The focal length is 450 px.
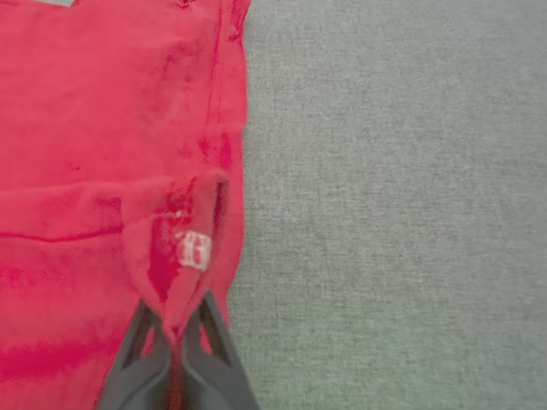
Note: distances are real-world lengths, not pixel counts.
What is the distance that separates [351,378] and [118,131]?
0.13m

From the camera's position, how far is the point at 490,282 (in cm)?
18.8

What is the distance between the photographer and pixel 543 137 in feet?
0.79

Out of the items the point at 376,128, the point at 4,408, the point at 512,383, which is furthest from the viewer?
the point at 376,128

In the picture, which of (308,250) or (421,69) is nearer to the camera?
(308,250)

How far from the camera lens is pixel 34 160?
0.551 feet

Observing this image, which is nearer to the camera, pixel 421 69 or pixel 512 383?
pixel 512 383

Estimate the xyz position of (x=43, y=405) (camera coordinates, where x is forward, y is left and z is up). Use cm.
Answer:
(12.2, 6.8, -6.1)

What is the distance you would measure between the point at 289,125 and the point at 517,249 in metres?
0.10

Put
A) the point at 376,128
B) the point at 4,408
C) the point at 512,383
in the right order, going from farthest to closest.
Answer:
1. the point at 376,128
2. the point at 512,383
3. the point at 4,408

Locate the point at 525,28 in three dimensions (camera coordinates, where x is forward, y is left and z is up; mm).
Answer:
(297, -142, 101)

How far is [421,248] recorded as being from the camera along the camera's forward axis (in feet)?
0.62

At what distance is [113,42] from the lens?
208 millimetres

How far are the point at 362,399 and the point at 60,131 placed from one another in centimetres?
15.3

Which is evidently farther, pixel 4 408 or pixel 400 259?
pixel 400 259

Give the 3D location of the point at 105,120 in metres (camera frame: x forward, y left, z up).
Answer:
(0.181, 0.070, 0.036)

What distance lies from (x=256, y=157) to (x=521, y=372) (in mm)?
122

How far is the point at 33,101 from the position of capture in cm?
18.7

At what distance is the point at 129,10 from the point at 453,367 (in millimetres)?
208

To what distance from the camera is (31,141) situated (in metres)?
0.17

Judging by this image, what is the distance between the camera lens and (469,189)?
21.3cm

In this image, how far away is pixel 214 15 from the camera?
23.6 centimetres

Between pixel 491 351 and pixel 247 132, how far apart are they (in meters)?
0.12
